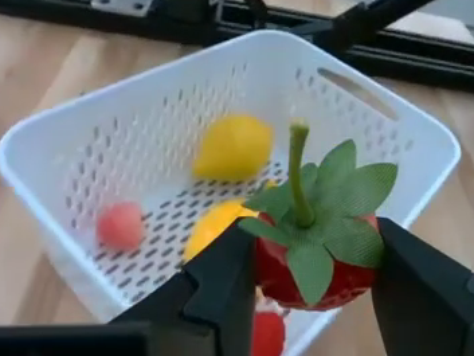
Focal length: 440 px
If the yellow lemon at 234,148 were turned to face toward the small pink berry at 117,225, which way would it face in the image, right or left? -> Left.
If I tell someone standing where the camera is to look left of the yellow lemon at 234,148 to find the small pink berry at 117,225, is that correct advice? -> Yes.
